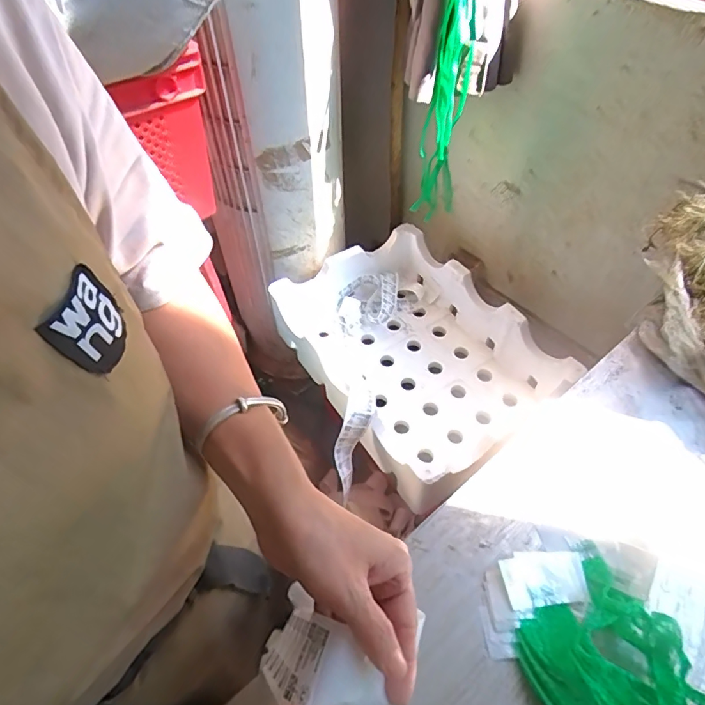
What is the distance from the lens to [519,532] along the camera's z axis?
0.452 meters

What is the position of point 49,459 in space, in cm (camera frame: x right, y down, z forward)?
(-12.6, 4.4, 19.9)

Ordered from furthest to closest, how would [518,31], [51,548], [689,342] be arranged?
1. [518,31]
2. [689,342]
3. [51,548]

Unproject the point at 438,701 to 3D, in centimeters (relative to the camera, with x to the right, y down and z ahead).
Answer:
(6.8, 27.7, 38.3)

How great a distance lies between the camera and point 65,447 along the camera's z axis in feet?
0.668

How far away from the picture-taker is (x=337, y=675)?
26.9 cm

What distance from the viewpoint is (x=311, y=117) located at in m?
0.969

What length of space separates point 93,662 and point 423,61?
0.955 metres

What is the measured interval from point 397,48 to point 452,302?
577mm

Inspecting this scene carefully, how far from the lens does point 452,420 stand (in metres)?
1.072

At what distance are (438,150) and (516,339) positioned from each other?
44.0 cm

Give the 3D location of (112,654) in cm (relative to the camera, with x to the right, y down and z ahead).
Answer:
(-12.6, 15.8, 25.0)

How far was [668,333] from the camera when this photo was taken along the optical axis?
0.551 m

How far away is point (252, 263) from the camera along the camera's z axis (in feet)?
3.947

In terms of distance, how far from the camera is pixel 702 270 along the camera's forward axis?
0.573 meters

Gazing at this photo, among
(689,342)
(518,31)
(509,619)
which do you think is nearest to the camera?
(509,619)

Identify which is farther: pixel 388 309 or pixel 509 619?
pixel 388 309

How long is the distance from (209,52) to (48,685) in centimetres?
92.6

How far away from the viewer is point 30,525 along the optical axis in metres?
0.192

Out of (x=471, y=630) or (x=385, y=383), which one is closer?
(x=471, y=630)

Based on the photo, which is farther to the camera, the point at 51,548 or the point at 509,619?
the point at 509,619

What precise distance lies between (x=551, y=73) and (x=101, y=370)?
952 millimetres

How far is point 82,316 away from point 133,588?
0.147 m
